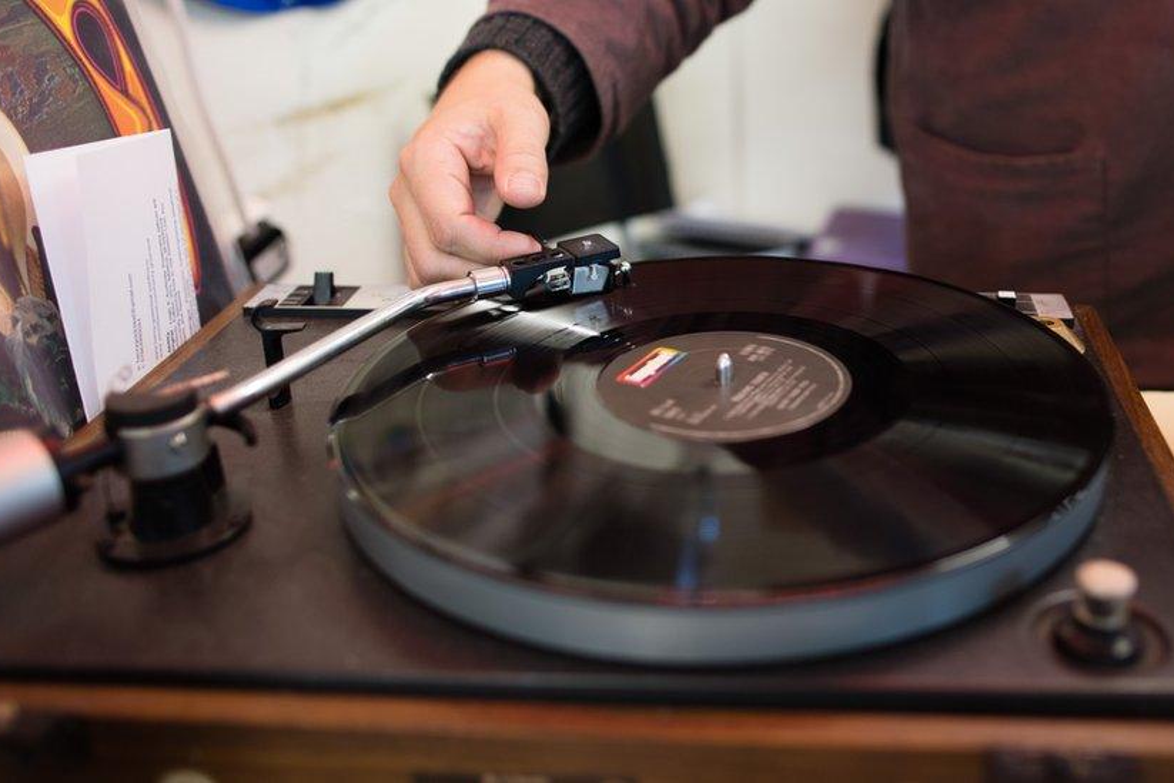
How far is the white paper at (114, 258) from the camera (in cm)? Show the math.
Endpoints: (38, 152), (93, 419)
Actual span: about 20.7 cm
Apparent span = sqrt((93 - 38)^2 + (419 - 152)^2) = 273 px
Focal length: about 1110 px
Depth = focal length * actual span / apparent span = 1110 * 20.7 / 273 = 84.2 cm
